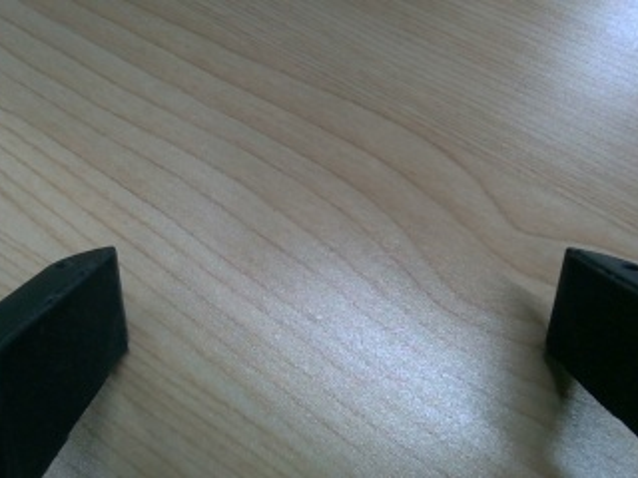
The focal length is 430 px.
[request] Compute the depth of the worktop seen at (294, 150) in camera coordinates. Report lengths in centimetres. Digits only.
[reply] 12.2
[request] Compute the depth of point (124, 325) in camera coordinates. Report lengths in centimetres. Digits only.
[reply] 9.4
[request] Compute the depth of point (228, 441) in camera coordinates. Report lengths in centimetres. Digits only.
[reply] 9.0
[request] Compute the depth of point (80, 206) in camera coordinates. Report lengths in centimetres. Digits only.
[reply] 11.1
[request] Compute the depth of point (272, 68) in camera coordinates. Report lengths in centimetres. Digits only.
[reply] 13.5
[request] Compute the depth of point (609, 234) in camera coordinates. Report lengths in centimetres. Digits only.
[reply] 11.4
